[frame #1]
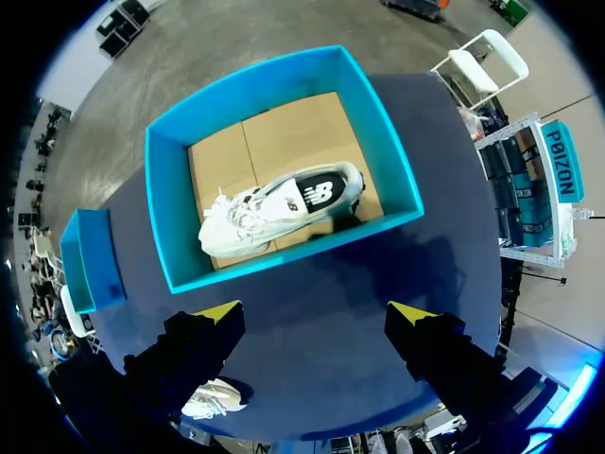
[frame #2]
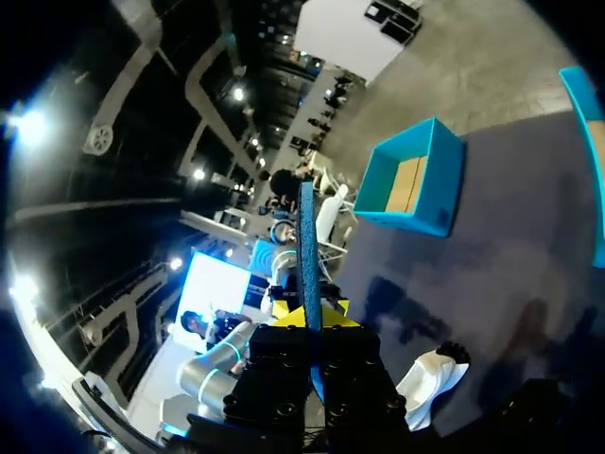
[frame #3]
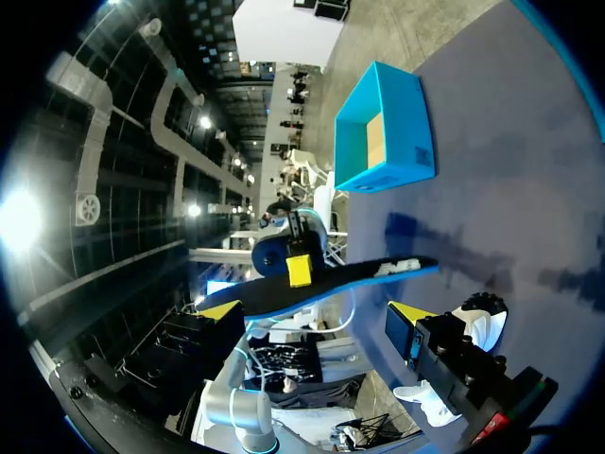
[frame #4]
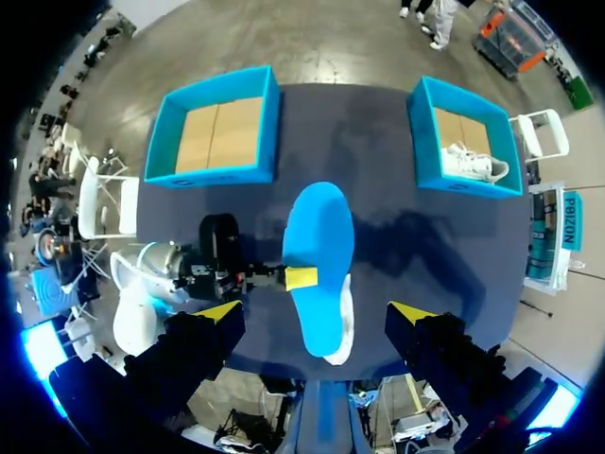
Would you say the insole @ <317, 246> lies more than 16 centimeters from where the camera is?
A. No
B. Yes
B
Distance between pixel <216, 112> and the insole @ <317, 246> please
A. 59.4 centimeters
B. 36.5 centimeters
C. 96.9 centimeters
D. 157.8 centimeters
A
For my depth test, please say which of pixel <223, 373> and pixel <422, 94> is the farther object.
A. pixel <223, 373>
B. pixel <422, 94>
A
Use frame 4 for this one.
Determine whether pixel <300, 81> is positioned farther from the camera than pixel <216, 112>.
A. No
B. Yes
B
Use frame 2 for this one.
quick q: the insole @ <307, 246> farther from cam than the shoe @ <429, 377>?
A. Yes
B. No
B
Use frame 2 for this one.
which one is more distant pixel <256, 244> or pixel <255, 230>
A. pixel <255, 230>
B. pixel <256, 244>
A
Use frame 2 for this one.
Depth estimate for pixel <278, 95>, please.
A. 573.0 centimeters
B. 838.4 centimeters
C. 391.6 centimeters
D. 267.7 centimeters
A
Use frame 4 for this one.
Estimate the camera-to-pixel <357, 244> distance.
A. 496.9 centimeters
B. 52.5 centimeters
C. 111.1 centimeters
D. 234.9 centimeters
B
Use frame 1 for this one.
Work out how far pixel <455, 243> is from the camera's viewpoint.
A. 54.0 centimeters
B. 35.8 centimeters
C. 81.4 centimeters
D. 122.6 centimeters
B
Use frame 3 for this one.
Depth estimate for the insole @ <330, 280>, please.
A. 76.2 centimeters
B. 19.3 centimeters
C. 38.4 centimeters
B
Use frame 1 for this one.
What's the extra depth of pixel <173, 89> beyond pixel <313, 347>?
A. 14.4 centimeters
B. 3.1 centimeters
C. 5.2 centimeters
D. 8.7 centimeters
A
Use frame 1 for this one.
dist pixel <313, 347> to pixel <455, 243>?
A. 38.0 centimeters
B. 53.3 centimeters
A
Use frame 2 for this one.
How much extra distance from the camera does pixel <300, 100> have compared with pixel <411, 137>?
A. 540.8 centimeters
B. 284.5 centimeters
A
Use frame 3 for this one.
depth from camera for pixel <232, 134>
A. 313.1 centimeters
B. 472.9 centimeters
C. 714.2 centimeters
C
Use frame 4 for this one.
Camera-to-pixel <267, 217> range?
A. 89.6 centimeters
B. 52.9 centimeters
B
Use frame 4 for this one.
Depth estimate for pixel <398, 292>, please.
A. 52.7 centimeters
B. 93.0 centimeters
A
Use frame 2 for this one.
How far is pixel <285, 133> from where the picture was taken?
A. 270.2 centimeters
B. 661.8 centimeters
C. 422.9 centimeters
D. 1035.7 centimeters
B
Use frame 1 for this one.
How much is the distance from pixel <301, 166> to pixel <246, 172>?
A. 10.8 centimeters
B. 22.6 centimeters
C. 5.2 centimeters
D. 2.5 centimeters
A
